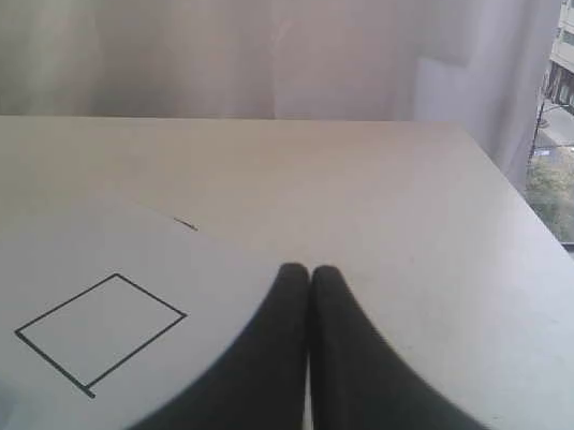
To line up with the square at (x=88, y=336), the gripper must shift left.
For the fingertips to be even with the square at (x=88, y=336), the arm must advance 20.6 centimetres.
